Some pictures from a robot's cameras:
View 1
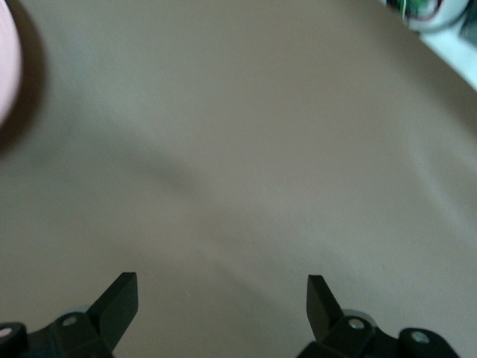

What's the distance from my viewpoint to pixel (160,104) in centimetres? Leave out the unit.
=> 28
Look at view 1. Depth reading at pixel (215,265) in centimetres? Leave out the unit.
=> 30
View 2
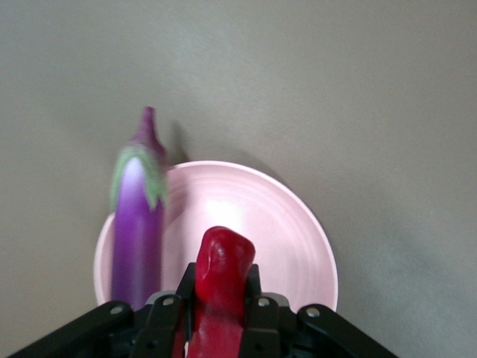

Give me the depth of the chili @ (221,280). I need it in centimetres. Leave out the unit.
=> 13
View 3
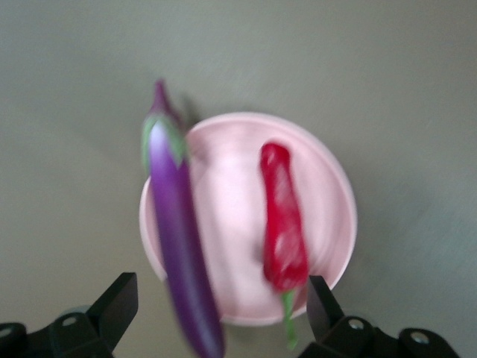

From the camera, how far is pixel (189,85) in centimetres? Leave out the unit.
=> 27
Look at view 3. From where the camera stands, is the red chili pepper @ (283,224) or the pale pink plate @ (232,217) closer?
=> red chili pepper
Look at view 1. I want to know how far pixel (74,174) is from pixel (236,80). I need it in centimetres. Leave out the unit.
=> 18
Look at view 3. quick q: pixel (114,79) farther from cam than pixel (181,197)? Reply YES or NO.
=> YES
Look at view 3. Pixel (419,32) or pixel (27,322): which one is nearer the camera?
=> pixel (419,32)
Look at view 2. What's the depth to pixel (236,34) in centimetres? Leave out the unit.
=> 23
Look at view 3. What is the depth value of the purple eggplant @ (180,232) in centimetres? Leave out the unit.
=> 24
